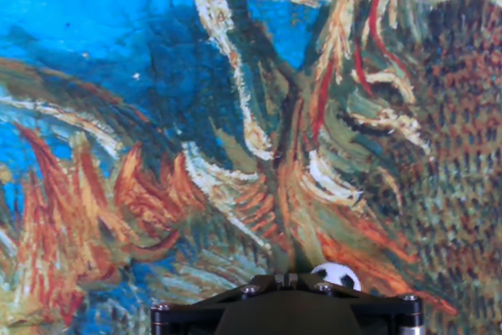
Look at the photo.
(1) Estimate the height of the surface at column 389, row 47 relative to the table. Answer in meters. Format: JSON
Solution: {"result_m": 0.000}
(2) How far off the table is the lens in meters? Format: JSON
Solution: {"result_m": 0.278}
